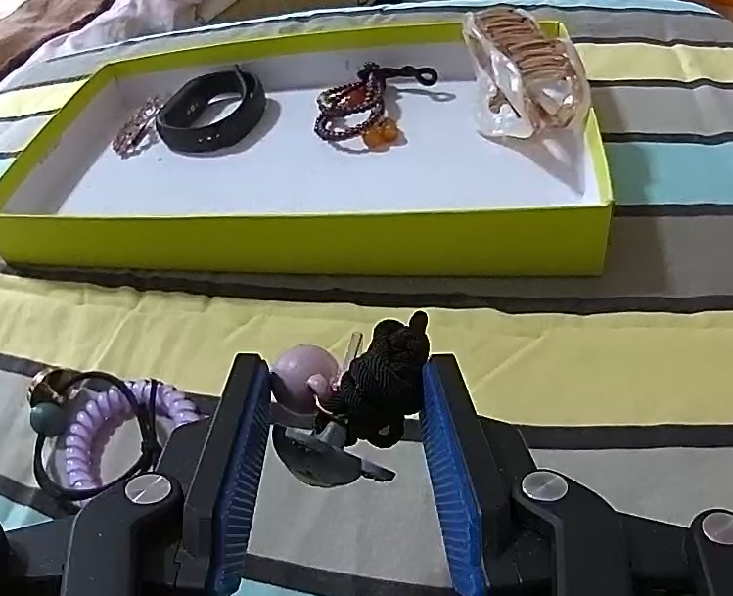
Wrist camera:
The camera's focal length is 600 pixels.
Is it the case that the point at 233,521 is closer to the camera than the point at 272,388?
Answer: yes
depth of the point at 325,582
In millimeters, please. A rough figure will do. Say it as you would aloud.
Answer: one hundred fifty-three millimetres
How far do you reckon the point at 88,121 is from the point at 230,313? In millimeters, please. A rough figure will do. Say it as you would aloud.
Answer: one hundred eighty-five millimetres
